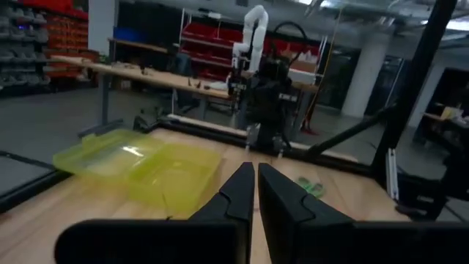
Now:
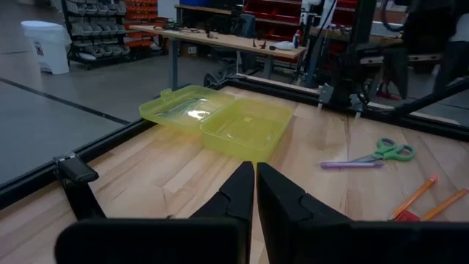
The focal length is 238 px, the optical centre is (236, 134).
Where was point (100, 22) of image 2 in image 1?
[13, 48]
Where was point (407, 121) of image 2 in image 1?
[319, 160]
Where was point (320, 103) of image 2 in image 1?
[247, 145]
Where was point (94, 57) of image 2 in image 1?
[1, 86]
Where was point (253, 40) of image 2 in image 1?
[188, 79]
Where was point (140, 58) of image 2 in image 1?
[63, 90]
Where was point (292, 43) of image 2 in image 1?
[226, 84]
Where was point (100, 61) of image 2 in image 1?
[10, 91]
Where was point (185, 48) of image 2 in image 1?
[117, 82]
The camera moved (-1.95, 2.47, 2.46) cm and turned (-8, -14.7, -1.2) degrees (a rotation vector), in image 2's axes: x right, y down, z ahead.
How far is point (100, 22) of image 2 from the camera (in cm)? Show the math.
In image 1: (13, 48)
Lens distortion: small
With the camera's turn undone = (13, 48) rotated by (8, 14.7, 1.2) degrees = (100, 24)
Parallax in y = 24 - 22 = 2 px, too small to triangulate
Estimated depth ≈ 360.8 cm
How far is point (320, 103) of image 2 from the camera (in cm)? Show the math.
In image 1: (247, 145)
Lens distortion: small
With the camera's turn undone = (247, 145) rotated by (8, 14.7, 1.2) degrees = (311, 112)
Parallax in x = 311 - 320 = -9 px, too small to triangulate
Estimated depth ≈ 69.9 cm
